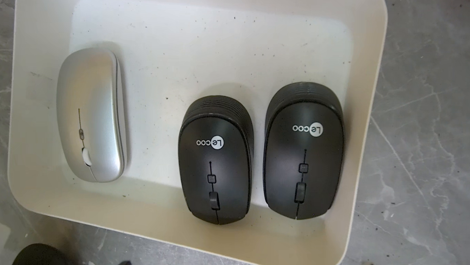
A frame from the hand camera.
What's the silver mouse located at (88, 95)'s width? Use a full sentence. The true width of the silver mouse located at (88, 95) is 59mm.
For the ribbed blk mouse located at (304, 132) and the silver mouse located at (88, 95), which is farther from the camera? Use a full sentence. Between the silver mouse located at (88, 95) and the ribbed blk mouse located at (304, 132), the one that lies farther from the camera is the silver mouse.
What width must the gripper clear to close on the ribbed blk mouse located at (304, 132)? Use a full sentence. Side to side, the width of the ribbed blk mouse located at (304, 132) is about 56mm.
